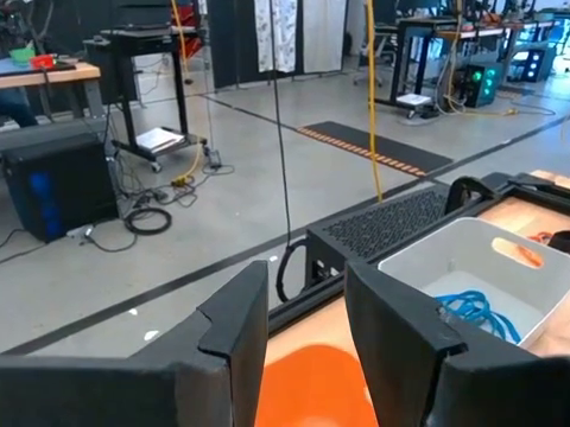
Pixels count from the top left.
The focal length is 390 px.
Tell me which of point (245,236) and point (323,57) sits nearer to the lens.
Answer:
point (245,236)
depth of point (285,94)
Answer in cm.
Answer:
518
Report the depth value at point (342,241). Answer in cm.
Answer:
111
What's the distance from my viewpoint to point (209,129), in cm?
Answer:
389
